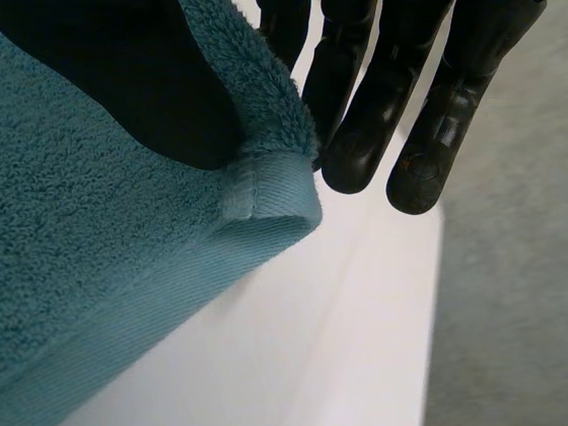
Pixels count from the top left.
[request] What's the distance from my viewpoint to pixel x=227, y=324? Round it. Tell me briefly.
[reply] Pixel x=227, y=324 sits 19 centimeters from the camera.
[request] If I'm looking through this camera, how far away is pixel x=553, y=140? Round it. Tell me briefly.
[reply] The z-distance from the camera to pixel x=553, y=140 is 50 centimeters.
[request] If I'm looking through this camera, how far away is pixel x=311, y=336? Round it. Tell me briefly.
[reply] Pixel x=311, y=336 is at a depth of 23 centimeters.
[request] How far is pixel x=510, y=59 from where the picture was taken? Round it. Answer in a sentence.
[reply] The distance from the camera to pixel x=510, y=59 comes out to 48 centimeters.
